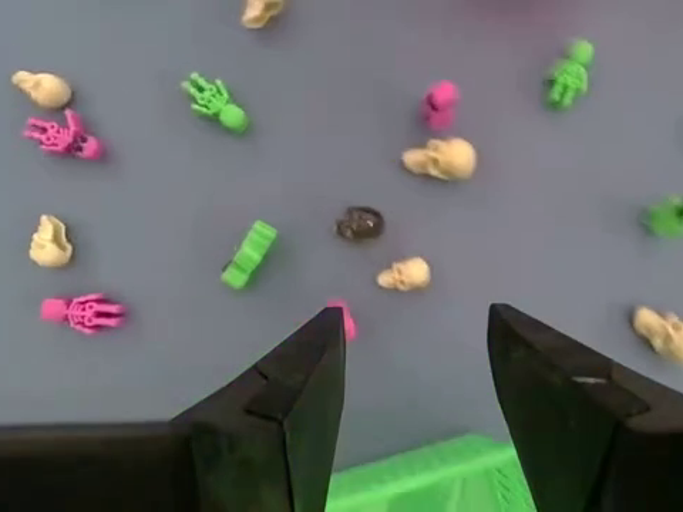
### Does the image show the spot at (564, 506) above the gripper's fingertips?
no

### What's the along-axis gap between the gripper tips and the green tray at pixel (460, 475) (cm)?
3.8 centimeters

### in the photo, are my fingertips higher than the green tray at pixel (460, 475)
yes

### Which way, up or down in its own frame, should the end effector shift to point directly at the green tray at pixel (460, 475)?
down

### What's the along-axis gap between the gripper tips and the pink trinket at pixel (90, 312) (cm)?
9.5 centimeters

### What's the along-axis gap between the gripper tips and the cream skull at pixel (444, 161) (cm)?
12.6 centimeters

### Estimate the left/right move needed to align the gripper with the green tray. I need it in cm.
2.3 centimeters right

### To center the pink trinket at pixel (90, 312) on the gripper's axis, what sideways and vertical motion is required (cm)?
14.1 centimeters left, then 4.5 centimeters down

